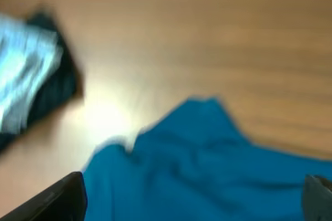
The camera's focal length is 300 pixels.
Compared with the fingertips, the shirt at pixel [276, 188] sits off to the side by 12 centimetres to the right.
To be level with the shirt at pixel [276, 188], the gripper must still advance 28 centimetres.
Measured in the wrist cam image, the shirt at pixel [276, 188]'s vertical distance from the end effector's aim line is 28 centimetres down.
